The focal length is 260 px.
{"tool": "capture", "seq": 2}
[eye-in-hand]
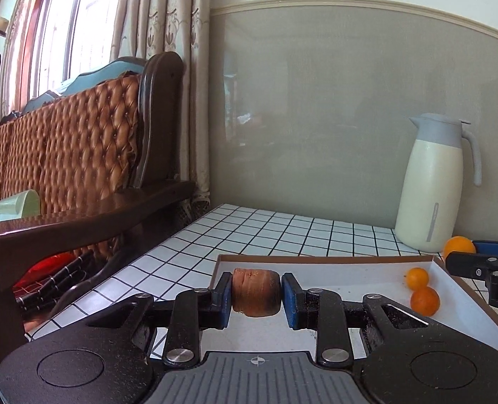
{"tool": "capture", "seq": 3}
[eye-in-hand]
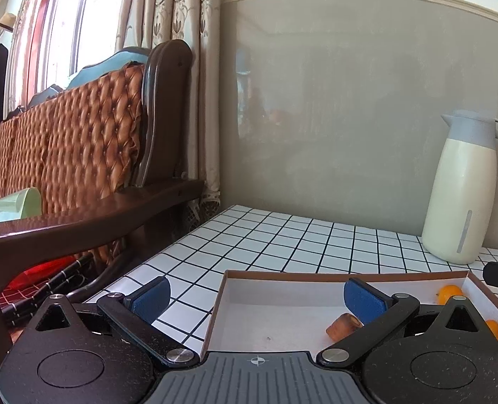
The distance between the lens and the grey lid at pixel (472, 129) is 12.4 in.
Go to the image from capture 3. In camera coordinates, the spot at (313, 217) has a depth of 24.0 in.
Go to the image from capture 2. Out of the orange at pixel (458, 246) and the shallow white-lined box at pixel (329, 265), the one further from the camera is the shallow white-lined box.
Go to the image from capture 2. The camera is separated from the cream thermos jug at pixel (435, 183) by 16.1 in.
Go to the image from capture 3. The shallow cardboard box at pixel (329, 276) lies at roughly 10.9 in from the camera.
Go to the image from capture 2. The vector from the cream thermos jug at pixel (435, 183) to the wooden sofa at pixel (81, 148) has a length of 33.3 in.
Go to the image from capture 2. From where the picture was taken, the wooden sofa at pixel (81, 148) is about 24.3 in away.
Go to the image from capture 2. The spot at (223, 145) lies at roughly 27.8 in from the camera.
